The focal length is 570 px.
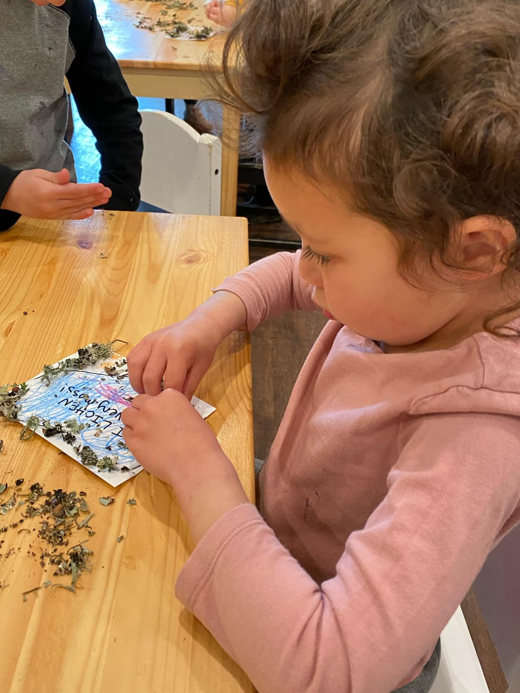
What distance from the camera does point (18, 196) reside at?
2.89 ft

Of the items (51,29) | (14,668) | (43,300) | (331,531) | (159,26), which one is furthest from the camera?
(159,26)

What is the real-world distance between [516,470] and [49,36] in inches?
42.5

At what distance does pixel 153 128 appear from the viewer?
1.47 metres

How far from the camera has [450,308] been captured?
505 millimetres

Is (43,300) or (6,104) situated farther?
(6,104)

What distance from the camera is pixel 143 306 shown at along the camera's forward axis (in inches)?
30.1

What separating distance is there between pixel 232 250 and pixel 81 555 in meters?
0.54

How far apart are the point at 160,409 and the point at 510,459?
0.32 meters

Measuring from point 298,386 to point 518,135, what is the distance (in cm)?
38

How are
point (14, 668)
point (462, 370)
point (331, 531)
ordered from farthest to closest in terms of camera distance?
point (331, 531) > point (462, 370) > point (14, 668)

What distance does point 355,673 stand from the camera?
393 mm

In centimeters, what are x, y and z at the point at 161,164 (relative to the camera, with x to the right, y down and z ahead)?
(-26, -48, 150)

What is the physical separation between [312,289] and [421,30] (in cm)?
43

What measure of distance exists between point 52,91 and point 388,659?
1147mm

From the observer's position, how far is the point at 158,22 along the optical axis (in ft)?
6.33

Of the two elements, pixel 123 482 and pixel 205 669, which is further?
pixel 123 482

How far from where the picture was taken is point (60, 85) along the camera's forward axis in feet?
3.77

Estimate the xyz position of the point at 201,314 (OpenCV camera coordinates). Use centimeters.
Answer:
(-7, -4, 71)

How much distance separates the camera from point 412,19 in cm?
40

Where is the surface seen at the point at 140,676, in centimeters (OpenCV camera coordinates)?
(-8, 23, 40)

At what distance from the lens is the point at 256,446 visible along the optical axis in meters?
1.66

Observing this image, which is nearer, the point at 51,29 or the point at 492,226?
the point at 492,226
